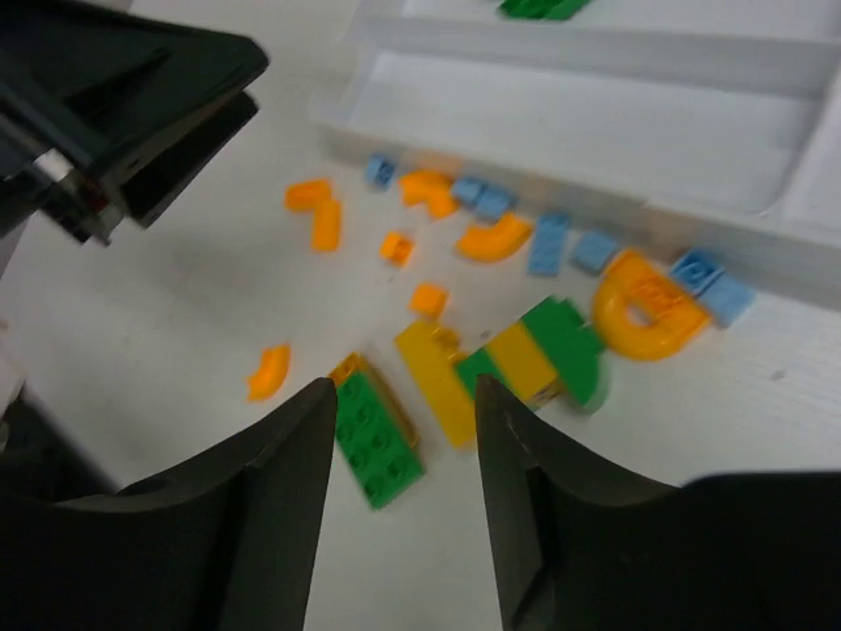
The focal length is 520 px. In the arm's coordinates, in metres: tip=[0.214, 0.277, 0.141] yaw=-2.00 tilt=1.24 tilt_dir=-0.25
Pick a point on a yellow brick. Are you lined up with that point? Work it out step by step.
Yellow brick: at (438, 381)
Going straight down, the gripper lands at: (527, 429)
Gap right in the image: about -0.032 m
Gap up in the image: about 0.021 m
Image right, in the arm's axes = (cos(yaw), sin(yaw)) = (cos(-2.00), sin(-2.00)) = (-0.416, -0.909)
Image up, in the arm's axes = (-sin(yaw), cos(yaw)) = (0.909, -0.416)
Move = gap right * image right + gap up * image up = -0.032 * (-0.416, -0.909) + 0.021 * (0.909, -0.416) = (0.032, 0.020) m
Goal = tip + move = (0.214, 0.277) + (0.032, 0.020) = (0.246, 0.297) m
Length of the move = sqrt(0.032^2 + 0.020^2) = 0.038 m
Lined up (within 0.02 m)? 0.038 >= 0.02, so no
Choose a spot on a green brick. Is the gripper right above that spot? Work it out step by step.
Green brick: at (377, 438)
Going straight down, the gripper lands at: (527, 429)
Gap right in the image: about -0.068 m
Gap up in the image: about -0.003 m
Image right, in the arm's axes = (cos(yaw), sin(yaw)) = (cos(-2.00), sin(-2.00)) = (-0.416, -0.909)
Image up, in the arm's axes = (-sin(yaw), cos(yaw)) = (0.909, -0.416)
Move = gap right * image right + gap up * image up = -0.068 * (-0.416, -0.909) + (-0.003) * (0.909, -0.416) = (0.026, 0.063) m
Goal = tip + move = (0.214, 0.277) + (0.026, 0.063) = (0.240, 0.340) m
Length of the move = sqrt(0.026^2 + 0.063^2) = 0.068 m
Lined up (within 0.02 m)? 0.068 >= 0.02, so no
